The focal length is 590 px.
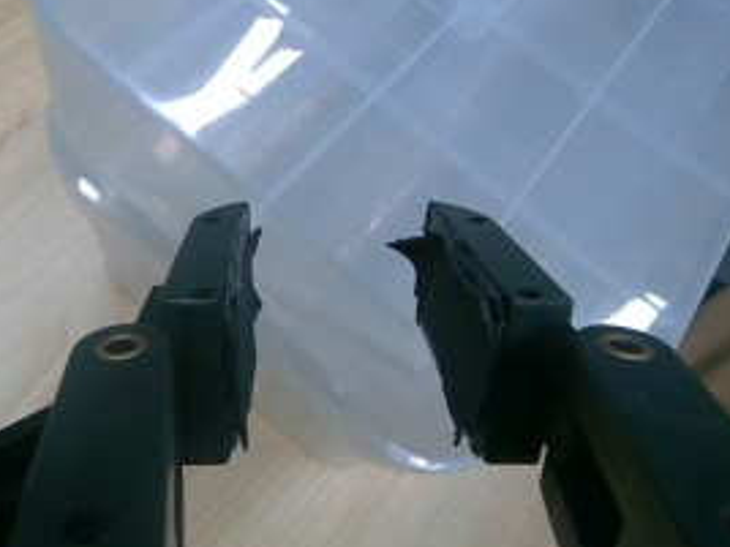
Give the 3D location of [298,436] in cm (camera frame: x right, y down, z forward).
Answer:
(-3.2, 7.8, 28.2)

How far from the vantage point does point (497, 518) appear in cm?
30.1

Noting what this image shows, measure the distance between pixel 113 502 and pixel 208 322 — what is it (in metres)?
0.031

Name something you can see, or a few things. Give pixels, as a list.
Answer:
- box (478, 69)

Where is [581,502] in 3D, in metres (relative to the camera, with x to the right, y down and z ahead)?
(0.026, 0.028, 0.075)

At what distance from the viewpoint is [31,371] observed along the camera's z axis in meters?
0.259

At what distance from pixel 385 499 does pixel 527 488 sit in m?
0.074

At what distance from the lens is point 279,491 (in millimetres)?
275

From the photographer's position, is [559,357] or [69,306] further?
[69,306]

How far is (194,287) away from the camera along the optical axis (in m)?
0.081

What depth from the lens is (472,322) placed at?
0.300 ft

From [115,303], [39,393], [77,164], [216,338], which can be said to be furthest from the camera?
[115,303]

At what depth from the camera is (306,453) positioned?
0.284m

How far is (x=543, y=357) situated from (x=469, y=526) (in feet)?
0.787

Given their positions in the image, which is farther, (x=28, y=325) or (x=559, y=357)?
(x=28, y=325)

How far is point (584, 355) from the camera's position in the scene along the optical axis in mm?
76

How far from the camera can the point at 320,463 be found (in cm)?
28.4

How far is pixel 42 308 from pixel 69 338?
0.020m
